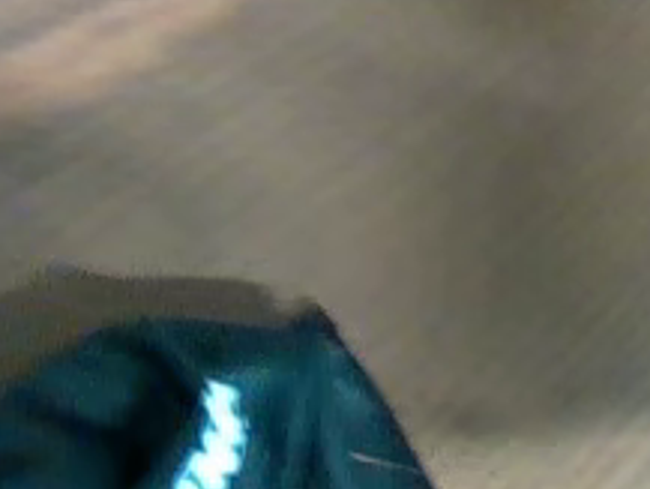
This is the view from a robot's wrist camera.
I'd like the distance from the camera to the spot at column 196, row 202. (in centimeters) 22.6 cm or so.
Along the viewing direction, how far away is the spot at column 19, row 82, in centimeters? About 22.2 cm from the camera.
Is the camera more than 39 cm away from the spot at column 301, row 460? No.
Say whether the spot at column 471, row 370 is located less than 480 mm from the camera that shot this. Yes.
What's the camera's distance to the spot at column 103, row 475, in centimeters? The depth is 18.3 cm.
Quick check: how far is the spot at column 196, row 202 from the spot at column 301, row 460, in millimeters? approx 63 mm
